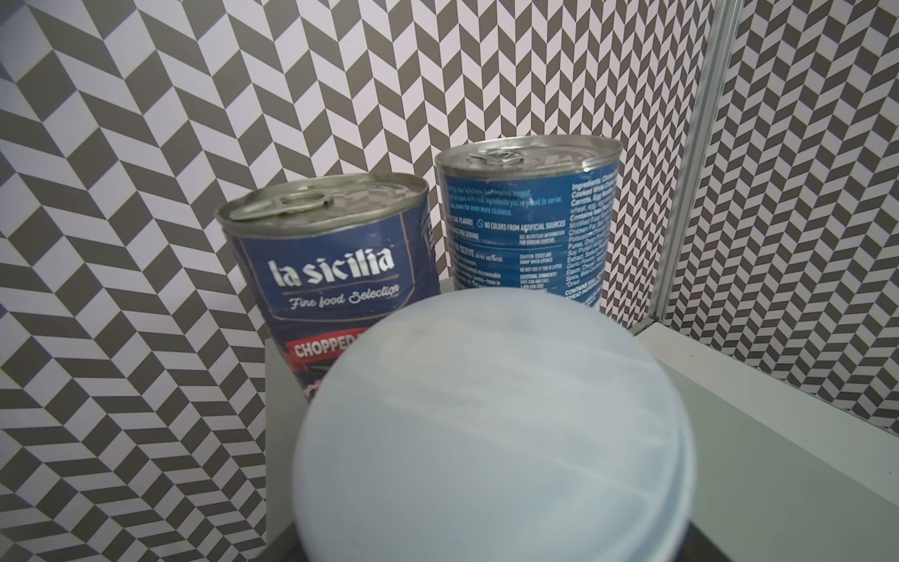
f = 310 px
In the camera picture, the jaws need to travel toward the blue can seen at <529, 190> by going up.
In the left-right direction, the blue can seen at <529, 190> is displaced from the claw by 1.8 centimeters right.
